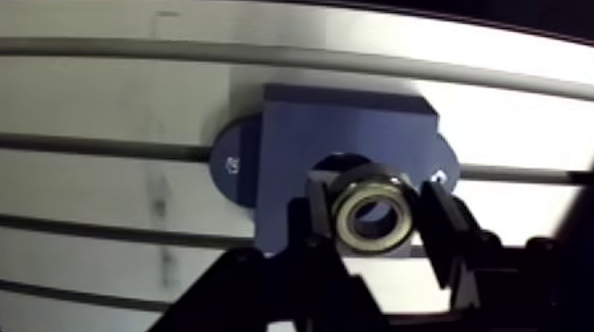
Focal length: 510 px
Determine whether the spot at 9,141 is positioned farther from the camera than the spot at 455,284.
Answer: yes
